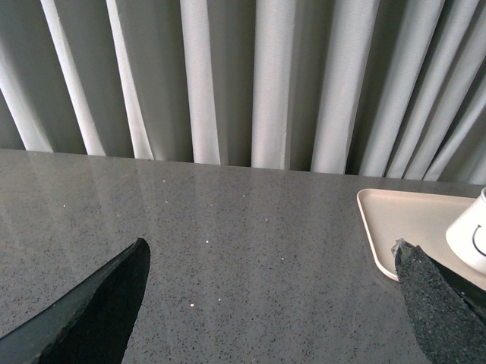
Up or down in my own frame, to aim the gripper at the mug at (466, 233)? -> Down
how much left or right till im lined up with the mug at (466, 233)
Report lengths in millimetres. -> Right 298 millimetres
